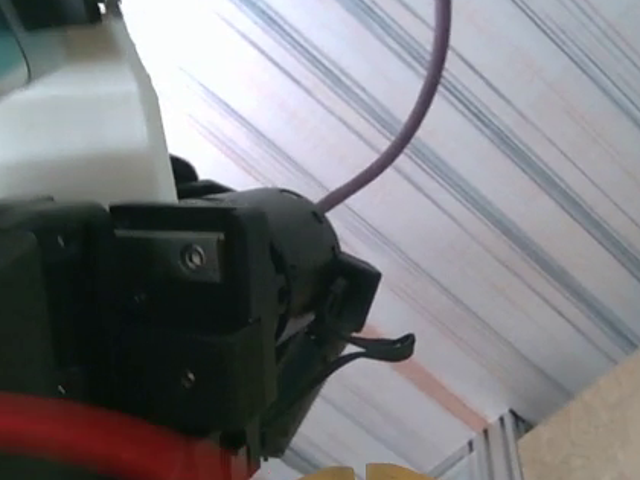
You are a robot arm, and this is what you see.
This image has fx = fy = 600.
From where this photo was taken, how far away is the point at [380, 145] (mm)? I'd estimate 689 millimeters.
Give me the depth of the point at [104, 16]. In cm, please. Close to 11.9 centimeters.
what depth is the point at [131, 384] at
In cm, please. Its depth is about 11.7 centimeters.
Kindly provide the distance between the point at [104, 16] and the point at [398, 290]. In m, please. About 0.658 meters, straight-line.
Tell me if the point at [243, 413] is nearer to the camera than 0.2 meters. yes
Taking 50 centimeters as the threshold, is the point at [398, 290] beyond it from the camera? yes
